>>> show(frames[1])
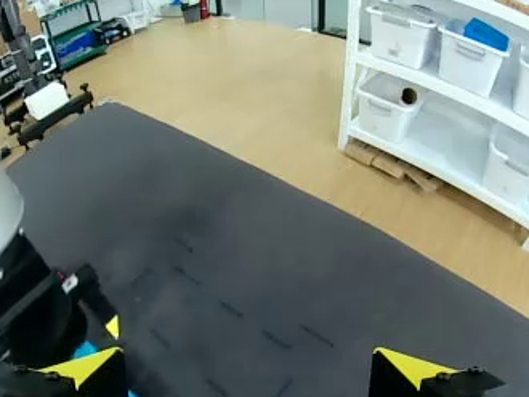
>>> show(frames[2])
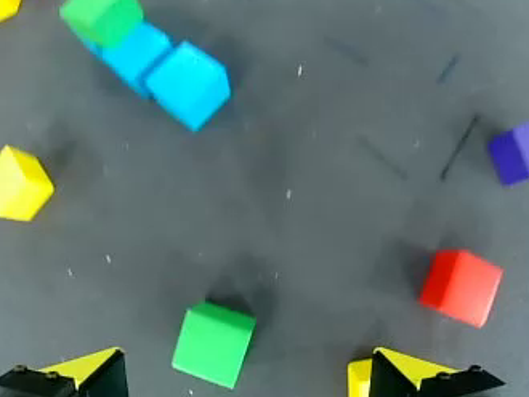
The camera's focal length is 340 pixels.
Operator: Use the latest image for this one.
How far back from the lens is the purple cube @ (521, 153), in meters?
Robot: approximately 0.148 metres
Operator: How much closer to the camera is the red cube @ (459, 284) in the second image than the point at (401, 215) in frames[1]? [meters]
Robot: 1.287 metres
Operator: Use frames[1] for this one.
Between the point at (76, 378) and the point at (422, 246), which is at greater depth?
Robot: the point at (422, 246)
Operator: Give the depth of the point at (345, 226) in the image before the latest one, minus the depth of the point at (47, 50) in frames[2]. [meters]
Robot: 0.266 metres
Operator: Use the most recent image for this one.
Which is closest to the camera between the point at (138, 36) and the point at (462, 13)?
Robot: the point at (138, 36)
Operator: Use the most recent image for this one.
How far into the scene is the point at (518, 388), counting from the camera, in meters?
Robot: approximately 0.154 metres
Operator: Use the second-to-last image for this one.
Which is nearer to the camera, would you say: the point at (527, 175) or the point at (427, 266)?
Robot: the point at (427, 266)
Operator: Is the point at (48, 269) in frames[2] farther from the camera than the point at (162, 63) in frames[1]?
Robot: no
